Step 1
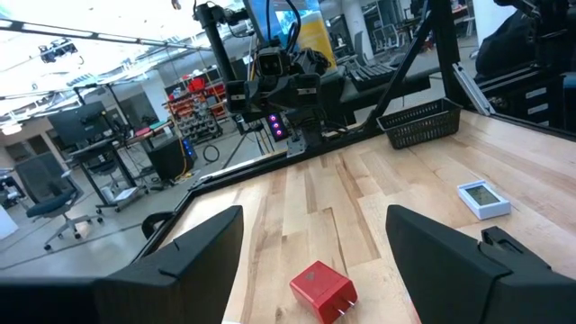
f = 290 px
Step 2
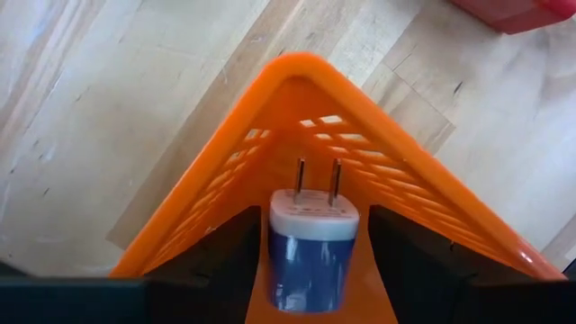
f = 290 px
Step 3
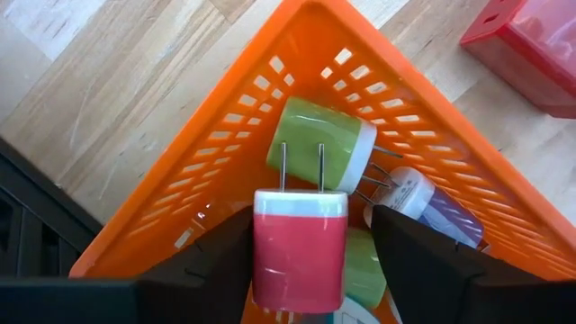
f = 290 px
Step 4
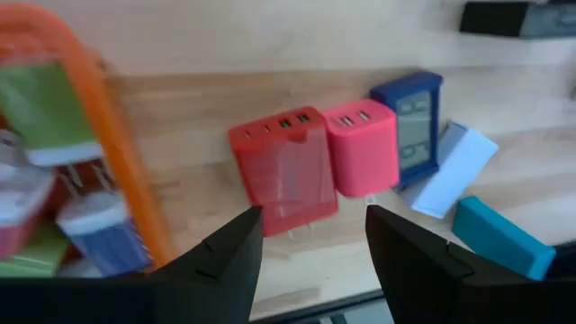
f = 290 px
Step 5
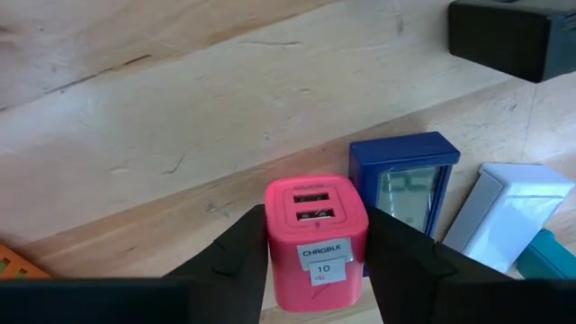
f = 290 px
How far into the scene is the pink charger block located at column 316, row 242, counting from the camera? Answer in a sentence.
The pink charger block located at column 316, row 242 sits about 0.08 metres away.
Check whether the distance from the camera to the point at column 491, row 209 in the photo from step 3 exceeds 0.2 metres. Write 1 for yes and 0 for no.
0
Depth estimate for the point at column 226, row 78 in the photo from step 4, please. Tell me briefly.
Approximately 0.13 metres.
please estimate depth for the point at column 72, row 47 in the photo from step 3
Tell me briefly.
Looks like 0.12 metres.
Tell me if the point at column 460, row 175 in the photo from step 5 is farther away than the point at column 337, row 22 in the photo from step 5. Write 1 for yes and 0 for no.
1
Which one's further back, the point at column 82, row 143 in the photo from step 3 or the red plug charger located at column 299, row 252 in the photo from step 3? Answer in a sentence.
I think the point at column 82, row 143 in the photo from step 3.
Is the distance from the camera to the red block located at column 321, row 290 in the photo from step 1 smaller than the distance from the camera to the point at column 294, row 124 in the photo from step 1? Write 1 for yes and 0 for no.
1
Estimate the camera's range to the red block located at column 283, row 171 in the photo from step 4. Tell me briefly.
About 0.14 metres.
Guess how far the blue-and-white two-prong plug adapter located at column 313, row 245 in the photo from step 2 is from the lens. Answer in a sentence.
The camera is 0.08 metres from the blue-and-white two-prong plug adapter located at column 313, row 245 in the photo from step 2.
